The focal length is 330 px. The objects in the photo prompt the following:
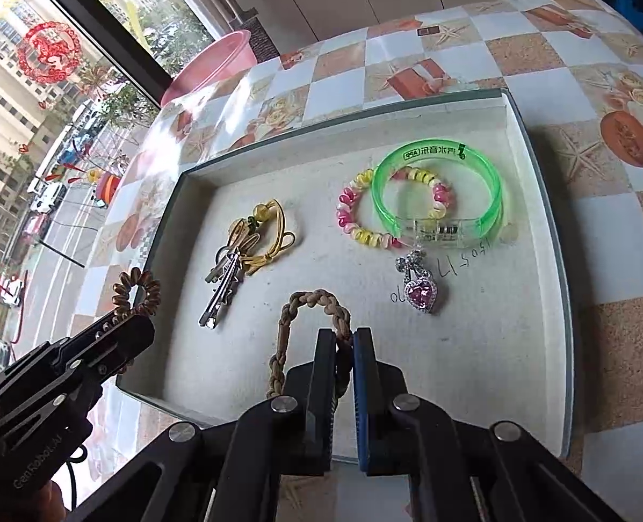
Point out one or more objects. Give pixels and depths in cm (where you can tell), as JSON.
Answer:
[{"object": "braided tan bracelet", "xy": [315, 306]}, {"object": "pink heart pendant", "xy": [422, 293], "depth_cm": 16.4}, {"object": "green translucent bangle", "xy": [437, 190]}]

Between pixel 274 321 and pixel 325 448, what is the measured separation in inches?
5.82

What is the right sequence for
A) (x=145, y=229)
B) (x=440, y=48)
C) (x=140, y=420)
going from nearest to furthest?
1. (x=140, y=420)
2. (x=440, y=48)
3. (x=145, y=229)

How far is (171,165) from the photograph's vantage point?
389mm

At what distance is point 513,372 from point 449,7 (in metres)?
1.458

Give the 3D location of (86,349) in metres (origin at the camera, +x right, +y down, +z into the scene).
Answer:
(-0.114, 0.043, 0.126)

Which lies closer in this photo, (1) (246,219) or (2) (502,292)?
(2) (502,292)

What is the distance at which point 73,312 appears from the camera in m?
0.351

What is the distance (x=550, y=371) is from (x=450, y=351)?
0.175 ft

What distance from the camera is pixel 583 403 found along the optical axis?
111 mm

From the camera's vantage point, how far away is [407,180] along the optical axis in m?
0.209

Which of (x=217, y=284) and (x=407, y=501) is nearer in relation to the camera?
(x=407, y=501)

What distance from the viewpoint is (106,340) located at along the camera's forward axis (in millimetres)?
138

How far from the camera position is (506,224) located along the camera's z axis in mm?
166

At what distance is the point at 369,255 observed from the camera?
197 mm

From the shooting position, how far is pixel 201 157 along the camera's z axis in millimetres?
366

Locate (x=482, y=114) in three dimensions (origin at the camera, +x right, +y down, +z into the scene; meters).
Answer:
(0.107, -0.099, 0.188)

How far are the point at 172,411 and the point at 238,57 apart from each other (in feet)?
3.221
